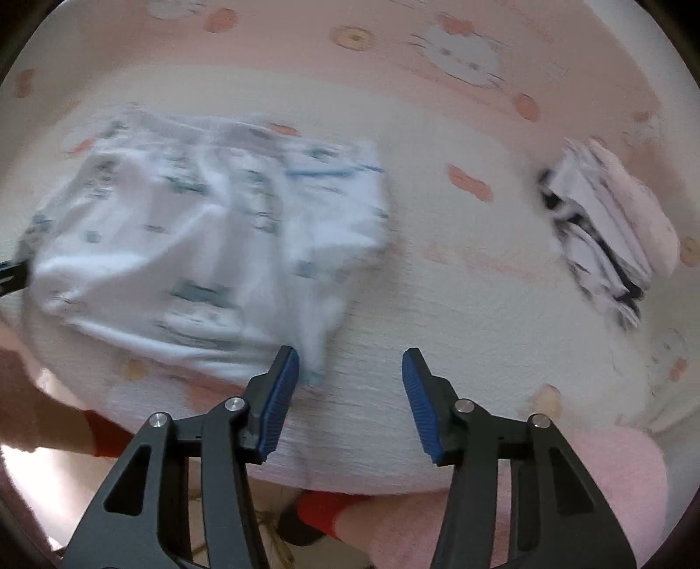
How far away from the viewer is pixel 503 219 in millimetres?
161

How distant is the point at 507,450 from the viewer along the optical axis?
5.6 centimetres

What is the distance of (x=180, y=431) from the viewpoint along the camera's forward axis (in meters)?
0.059

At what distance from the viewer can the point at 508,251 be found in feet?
0.516

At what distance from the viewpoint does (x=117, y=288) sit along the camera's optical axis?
0.080 metres

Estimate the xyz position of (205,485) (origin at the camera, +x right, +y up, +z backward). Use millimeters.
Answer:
(-31, -42, -41)

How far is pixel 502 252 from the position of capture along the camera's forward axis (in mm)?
156

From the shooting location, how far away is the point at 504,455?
57 millimetres

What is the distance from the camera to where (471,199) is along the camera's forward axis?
0.158 metres

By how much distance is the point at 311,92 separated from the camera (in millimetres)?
148
